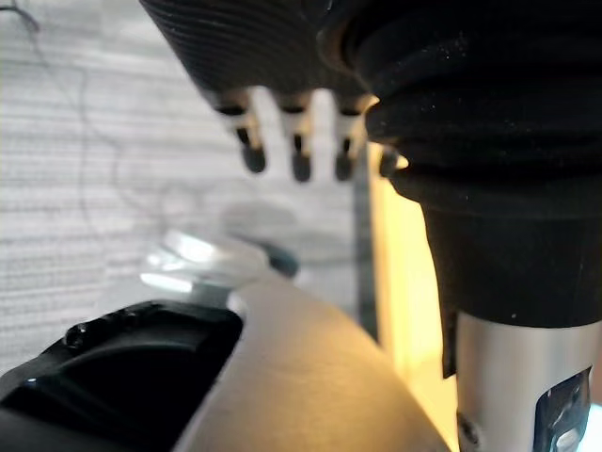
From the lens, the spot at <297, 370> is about 111 millimetres away.
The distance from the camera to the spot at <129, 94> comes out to 533 millimetres.
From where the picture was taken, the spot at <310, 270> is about 604 millimetres away.
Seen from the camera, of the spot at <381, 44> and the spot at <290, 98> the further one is the spot at <290, 98>.
